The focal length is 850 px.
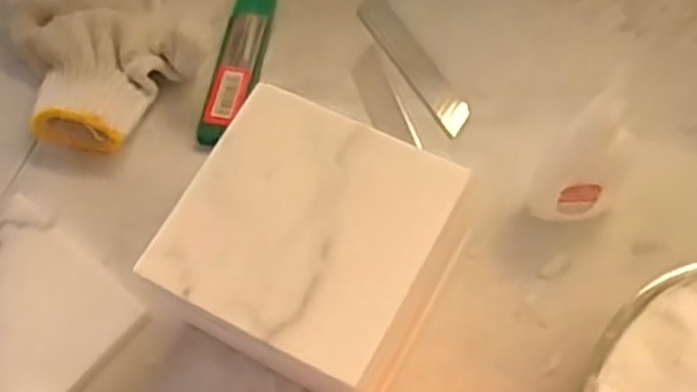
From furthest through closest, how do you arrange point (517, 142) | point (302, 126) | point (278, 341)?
point (517, 142)
point (302, 126)
point (278, 341)

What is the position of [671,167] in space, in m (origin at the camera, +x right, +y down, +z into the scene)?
(0.158, -0.014, 0.429)

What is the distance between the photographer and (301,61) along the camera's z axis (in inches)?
18.57

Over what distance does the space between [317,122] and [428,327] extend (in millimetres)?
111

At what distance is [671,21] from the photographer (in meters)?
0.484

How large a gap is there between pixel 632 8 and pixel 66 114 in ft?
1.036

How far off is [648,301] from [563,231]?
0.210 feet

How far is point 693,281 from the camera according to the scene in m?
0.365

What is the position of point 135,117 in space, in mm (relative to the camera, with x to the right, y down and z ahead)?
(-115, -42, 452)

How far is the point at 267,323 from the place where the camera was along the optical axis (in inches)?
12.60

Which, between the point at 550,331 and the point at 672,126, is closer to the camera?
the point at 550,331

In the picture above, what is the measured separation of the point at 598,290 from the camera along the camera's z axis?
1.332 feet

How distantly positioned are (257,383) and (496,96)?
7.67 inches

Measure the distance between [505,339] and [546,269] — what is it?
4.1 cm

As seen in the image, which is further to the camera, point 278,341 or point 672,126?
point 672,126

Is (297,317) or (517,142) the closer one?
(297,317)

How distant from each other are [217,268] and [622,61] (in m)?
0.258

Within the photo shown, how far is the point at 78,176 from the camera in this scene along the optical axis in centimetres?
44.2

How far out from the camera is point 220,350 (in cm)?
39.9

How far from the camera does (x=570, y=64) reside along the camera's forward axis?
0.463 metres

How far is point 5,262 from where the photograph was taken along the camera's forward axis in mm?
416

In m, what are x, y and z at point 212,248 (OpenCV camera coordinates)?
(-0.054, 0.021, 0.335)

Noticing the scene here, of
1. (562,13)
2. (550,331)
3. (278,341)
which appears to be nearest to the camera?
(278,341)
